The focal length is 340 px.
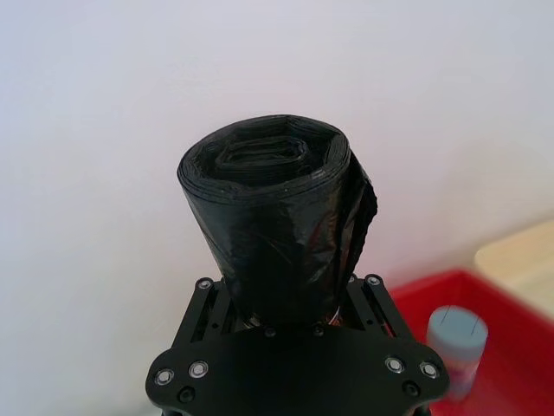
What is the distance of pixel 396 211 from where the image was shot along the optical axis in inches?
15.77

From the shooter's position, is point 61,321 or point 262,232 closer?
point 262,232

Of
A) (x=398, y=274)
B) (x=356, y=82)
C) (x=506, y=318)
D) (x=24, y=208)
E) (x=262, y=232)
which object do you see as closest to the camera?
(x=262, y=232)

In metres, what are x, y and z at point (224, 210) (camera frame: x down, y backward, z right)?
(0.000, -0.083, -0.013)

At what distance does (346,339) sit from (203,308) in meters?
0.059

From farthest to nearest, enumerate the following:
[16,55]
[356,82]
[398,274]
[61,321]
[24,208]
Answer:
[398,274] → [356,82] → [61,321] → [24,208] → [16,55]

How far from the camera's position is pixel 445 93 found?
37.1 centimetres

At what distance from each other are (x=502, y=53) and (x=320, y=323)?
0.420m

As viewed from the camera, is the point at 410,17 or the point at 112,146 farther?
the point at 410,17

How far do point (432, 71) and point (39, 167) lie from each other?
0.367 meters

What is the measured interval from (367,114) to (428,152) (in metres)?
0.104

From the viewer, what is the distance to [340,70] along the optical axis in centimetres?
30.8

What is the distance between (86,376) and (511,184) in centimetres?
56.9

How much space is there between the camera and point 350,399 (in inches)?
3.72

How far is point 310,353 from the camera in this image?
109 millimetres

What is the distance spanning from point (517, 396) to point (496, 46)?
373 millimetres

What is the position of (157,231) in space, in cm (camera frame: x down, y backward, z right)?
(1.9, -28.1, -9.8)

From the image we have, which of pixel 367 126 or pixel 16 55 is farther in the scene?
pixel 367 126

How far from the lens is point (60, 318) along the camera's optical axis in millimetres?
273

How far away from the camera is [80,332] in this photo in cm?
28.7

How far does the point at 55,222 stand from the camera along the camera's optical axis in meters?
0.244

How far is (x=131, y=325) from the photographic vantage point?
0.306 m

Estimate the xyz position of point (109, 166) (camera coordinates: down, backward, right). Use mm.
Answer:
(-31, -247, -122)
